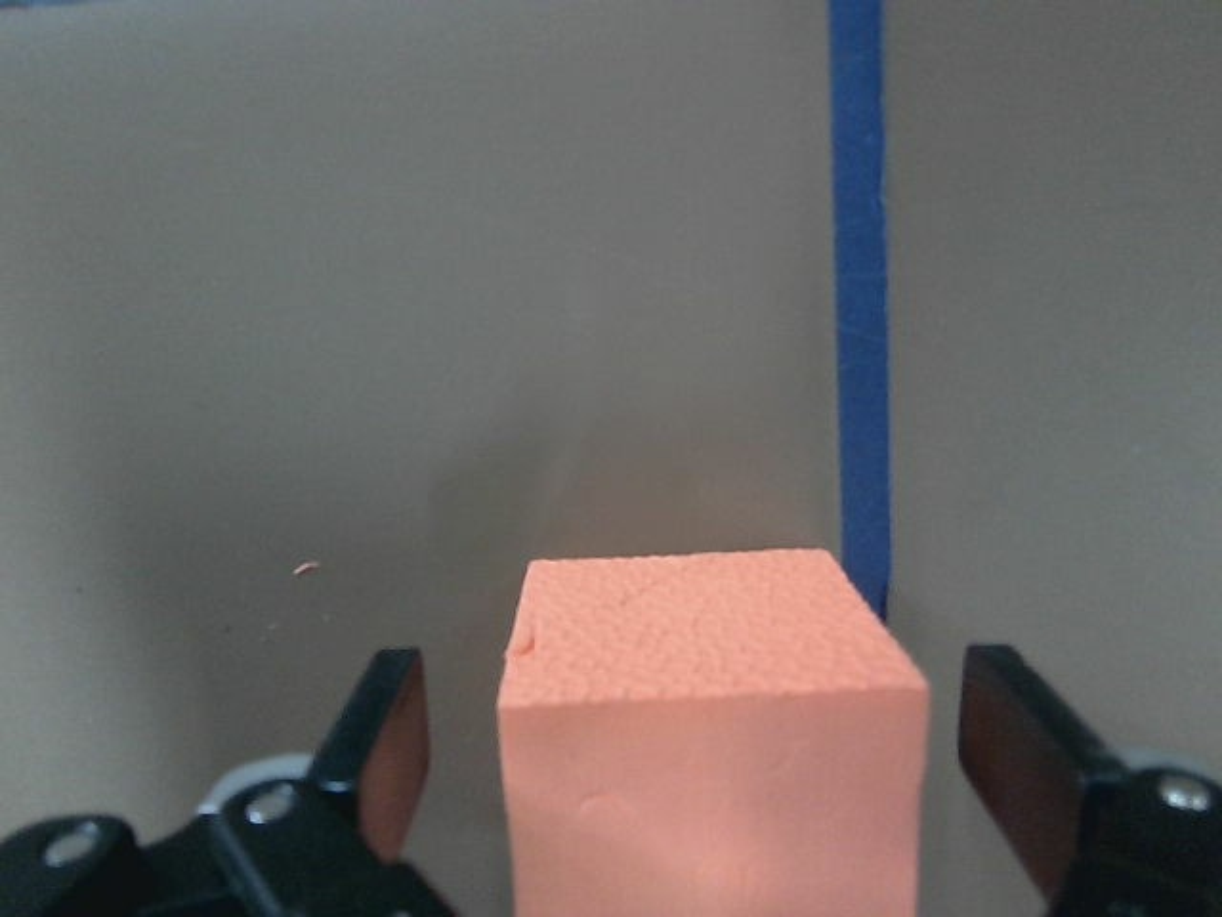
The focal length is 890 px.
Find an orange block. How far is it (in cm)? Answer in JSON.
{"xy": [715, 717], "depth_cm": 12.3}
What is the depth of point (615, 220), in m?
0.167
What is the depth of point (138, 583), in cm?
17.9
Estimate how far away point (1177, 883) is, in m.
0.084
